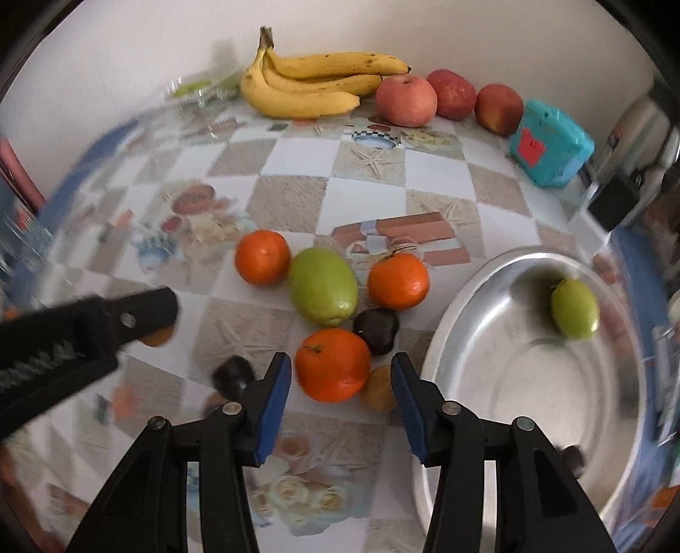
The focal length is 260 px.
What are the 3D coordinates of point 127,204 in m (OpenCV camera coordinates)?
(-0.252, -0.105, 0.222)

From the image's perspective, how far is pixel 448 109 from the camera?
250 millimetres

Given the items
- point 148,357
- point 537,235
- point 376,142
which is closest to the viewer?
point 148,357

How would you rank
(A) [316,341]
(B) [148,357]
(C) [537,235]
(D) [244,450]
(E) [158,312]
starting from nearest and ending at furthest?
(D) [244,450] < (E) [158,312] < (A) [316,341] < (B) [148,357] < (C) [537,235]

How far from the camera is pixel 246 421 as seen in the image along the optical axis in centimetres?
7.2

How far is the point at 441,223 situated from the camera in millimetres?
190

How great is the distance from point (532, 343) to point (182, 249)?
0.28 meters

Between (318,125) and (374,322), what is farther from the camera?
(318,125)

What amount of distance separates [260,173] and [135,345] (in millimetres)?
185

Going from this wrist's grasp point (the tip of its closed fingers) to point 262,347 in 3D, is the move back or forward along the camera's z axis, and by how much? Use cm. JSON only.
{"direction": "forward", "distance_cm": 2.6}

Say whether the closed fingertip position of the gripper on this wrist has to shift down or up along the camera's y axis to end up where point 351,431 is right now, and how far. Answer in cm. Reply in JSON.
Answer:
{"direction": "down", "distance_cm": 4.2}

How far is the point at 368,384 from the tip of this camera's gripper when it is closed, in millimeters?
18

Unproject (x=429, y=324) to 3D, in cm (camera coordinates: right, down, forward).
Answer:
(5.7, 2.0, 15.8)

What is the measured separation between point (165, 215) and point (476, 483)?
0.29 meters

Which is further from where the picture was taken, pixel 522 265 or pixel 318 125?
pixel 318 125

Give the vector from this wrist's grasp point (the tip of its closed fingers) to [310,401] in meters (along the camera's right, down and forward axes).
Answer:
(-0.017, 0.027, 0.012)

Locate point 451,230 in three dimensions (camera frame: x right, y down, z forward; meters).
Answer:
(0.088, -0.048, 0.187)

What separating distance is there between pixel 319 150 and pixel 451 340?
8.21 inches

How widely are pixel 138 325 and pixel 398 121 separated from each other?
0.30m

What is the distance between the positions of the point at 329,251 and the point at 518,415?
0.539ft

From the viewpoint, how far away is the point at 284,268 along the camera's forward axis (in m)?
0.16

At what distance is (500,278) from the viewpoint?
0.465 feet

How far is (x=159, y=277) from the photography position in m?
0.18

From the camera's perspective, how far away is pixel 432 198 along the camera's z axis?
7.88 inches

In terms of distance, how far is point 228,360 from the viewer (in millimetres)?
136

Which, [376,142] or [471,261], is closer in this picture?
[471,261]

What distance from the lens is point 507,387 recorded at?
0.14 meters
